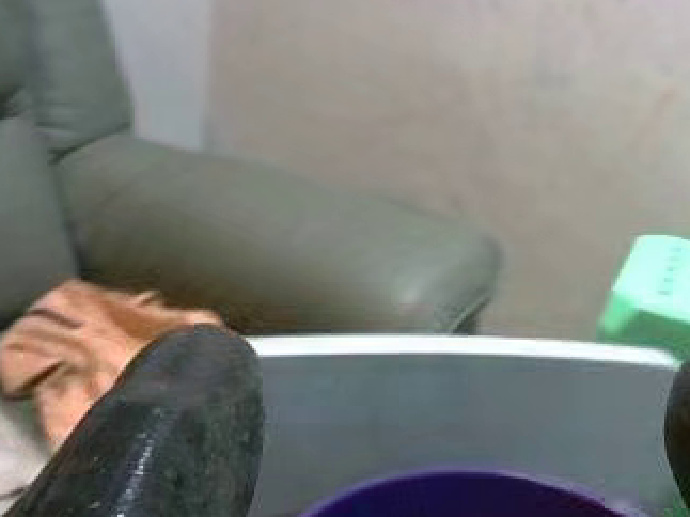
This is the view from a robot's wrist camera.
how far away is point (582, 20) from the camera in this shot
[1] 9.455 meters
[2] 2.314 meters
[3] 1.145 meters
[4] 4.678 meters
[3] 1.145 meters
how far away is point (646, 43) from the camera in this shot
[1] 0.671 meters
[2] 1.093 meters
[2] 1.093 meters
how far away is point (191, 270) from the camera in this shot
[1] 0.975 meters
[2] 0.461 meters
[1] 0.975 meters
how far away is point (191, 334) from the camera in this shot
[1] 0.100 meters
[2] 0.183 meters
[1] 0.100 meters
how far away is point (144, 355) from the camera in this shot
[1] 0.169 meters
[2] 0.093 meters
[2] 0.093 meters
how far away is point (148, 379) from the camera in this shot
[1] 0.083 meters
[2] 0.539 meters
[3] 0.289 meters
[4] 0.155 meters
[1] 0.083 meters
